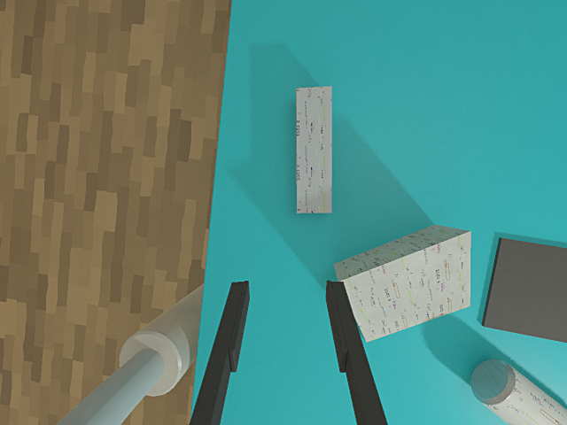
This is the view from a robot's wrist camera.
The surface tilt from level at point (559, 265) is 0 deg.
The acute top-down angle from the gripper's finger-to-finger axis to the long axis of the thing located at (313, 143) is 90 deg.
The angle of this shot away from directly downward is 7 deg.
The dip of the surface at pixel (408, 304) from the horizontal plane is 36 deg.
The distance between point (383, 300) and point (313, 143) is 192 mm.
